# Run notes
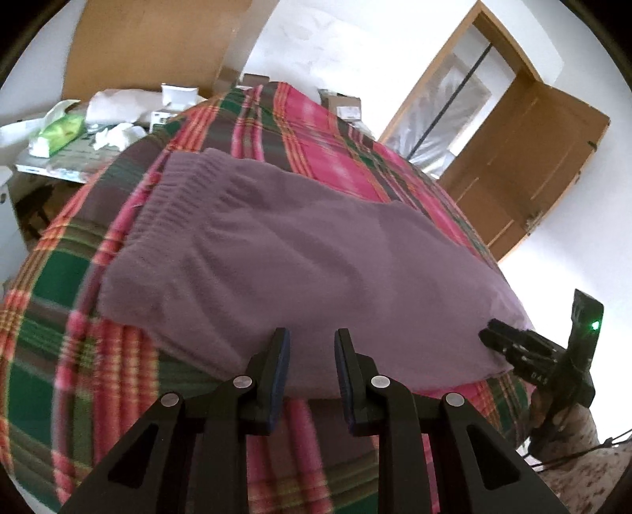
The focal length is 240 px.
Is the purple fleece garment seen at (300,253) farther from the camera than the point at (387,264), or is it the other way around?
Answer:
the point at (387,264)
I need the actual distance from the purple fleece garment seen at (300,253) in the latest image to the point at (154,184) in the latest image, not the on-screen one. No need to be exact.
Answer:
Around 13 cm.
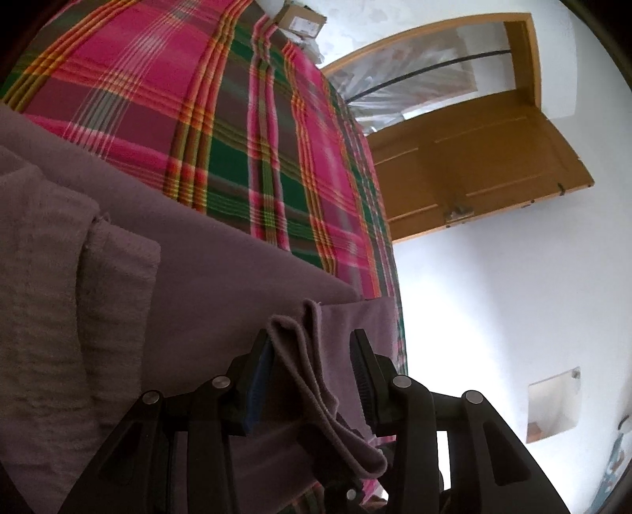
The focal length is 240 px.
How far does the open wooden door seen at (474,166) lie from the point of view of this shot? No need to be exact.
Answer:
The camera is 115 cm from the open wooden door seen at (474,166).
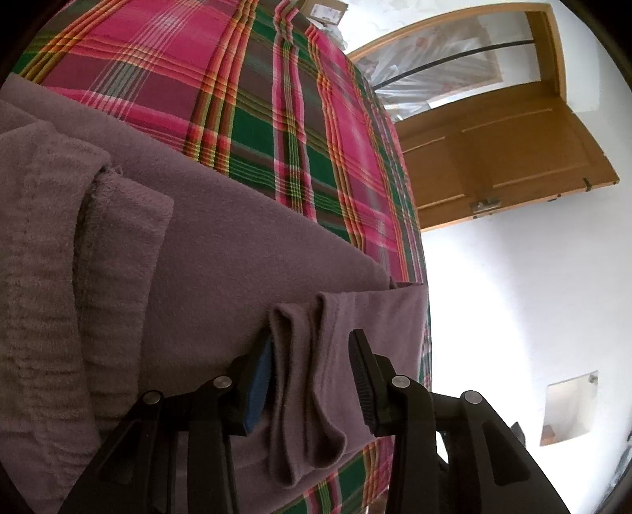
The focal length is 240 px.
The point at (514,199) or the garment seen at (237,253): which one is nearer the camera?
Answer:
Closer: the garment seen at (237,253)
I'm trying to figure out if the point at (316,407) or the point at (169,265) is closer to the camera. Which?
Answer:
Closer: the point at (169,265)
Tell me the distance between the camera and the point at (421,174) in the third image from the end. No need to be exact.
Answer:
It's 66 cm away.
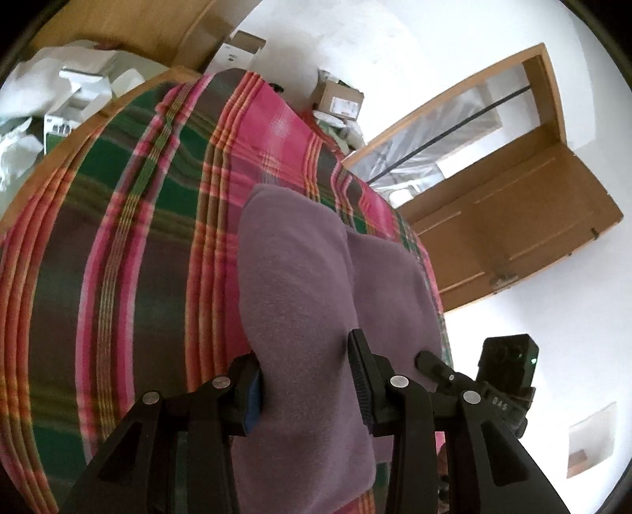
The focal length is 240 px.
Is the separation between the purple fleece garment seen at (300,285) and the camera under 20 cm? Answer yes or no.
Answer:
Yes
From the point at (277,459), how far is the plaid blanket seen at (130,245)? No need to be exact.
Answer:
Just about 15 cm.
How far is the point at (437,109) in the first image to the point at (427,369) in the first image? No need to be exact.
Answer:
They're about 203 cm apart.
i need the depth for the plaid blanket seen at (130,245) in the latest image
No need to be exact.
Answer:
The depth is 13 cm.
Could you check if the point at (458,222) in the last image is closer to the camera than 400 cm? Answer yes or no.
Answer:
Yes
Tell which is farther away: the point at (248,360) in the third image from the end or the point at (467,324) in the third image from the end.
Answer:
The point at (467,324) in the third image from the end, it's more distant.
